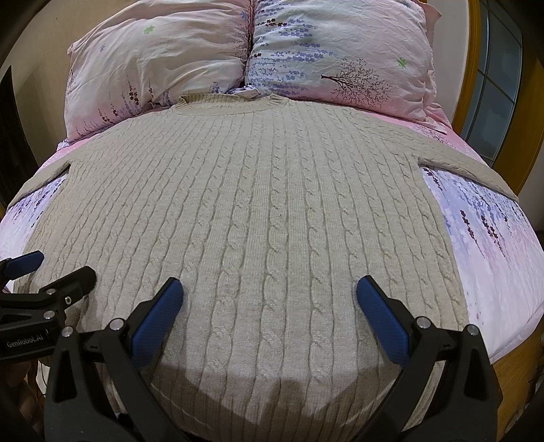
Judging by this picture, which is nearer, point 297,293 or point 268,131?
point 297,293

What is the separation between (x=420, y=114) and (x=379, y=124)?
212mm

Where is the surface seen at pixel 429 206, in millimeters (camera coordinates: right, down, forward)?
(154, -15, 160)

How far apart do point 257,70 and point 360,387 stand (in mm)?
475

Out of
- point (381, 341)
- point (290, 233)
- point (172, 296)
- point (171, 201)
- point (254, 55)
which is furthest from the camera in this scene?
point (254, 55)

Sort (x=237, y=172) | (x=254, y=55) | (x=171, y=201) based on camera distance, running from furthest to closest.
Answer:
(x=254, y=55), (x=237, y=172), (x=171, y=201)

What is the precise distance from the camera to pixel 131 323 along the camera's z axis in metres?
0.065

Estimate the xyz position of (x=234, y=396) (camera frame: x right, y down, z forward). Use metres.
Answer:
(-0.018, 0.088, 0.076)

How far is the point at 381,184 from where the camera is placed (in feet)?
0.597

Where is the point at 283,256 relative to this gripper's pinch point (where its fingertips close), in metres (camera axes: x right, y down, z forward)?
(0.007, -0.014, 0.002)

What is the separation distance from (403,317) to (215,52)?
1.566 feet

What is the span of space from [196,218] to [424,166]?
27.9cm

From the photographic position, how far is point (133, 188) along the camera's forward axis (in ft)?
0.585

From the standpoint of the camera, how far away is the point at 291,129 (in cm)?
25.6

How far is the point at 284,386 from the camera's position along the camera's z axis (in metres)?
0.080

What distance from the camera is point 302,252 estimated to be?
0.133 m

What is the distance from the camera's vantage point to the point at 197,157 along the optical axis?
0.212m

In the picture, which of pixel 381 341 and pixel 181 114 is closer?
pixel 381 341

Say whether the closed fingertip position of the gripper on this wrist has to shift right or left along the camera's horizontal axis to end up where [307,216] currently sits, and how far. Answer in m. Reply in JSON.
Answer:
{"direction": "right", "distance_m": 0.026}

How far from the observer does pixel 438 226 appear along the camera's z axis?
0.472ft

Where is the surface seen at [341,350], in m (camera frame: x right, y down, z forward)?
(0.038, 0.069, 0.092)

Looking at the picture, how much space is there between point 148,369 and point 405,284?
0.168 meters

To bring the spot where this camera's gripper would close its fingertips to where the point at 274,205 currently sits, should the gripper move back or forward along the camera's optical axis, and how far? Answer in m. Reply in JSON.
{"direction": "forward", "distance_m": 0.031}

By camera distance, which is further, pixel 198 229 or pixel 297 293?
pixel 198 229

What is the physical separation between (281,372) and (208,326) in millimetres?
46

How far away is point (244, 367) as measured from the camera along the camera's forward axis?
0.087 meters

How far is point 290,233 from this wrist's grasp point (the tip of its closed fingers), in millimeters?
34
